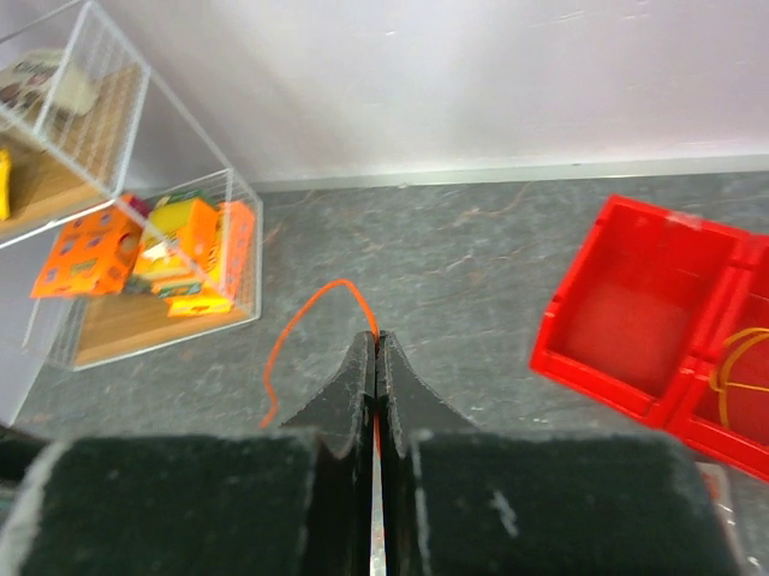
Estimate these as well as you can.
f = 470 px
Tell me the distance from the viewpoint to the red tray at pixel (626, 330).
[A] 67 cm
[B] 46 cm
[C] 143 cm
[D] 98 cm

B

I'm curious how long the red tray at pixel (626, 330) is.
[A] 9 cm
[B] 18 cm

B

